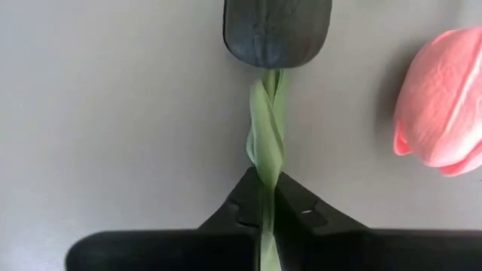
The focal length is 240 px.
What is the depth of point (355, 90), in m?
0.10
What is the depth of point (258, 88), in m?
0.10
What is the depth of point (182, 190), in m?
0.11
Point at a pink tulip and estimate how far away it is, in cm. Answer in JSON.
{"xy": [439, 104], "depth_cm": 7.7}
